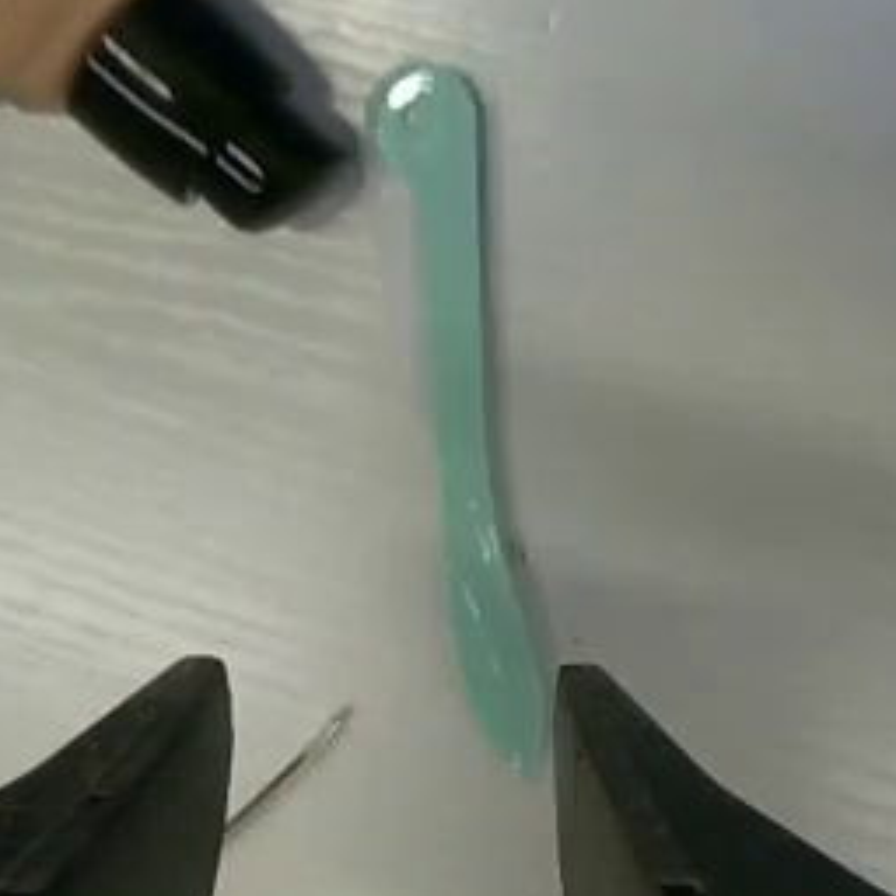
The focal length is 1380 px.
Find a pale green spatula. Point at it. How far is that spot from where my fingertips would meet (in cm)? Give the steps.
Where the fingertips would meet: pixel (386, 691), depth: about 14.9 cm
Pale green spatula: pixel (428, 131), depth: about 18.7 cm
Ahead = object depth - fingertip depth = 18.7 - 14.9 = 3.8 cm
Right of the fingertips: about 0.4 cm
Down from the fingertips: about -7.1 cm
Distance = sqrt(ahead^2 + right^2 + down^2) = sqrt(3.8^2 + 0.4^2 + (-7.1)^2) = 8.1 cm
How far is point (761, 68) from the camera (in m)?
0.18
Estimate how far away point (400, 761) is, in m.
0.22
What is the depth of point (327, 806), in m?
0.22
